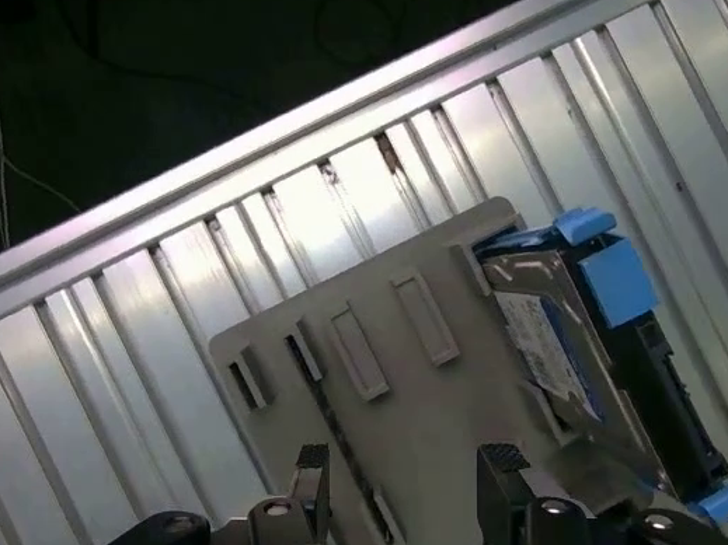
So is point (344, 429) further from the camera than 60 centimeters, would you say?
no
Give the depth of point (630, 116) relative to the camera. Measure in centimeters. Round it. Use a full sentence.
The range from the camera to point (630, 116) is 35 centimeters.
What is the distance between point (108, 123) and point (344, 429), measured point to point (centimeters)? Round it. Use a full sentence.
The actual distance between point (108, 123) and point (344, 429) is close to 107 centimeters.
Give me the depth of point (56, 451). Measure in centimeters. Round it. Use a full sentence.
Point (56, 451) appears at a camera distance of 35 centimeters.
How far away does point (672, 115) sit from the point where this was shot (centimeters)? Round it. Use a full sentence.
Point (672, 115) sits 35 centimeters from the camera.
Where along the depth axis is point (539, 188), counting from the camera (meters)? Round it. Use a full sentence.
The distance between the lens and point (539, 188) is 0.35 meters.
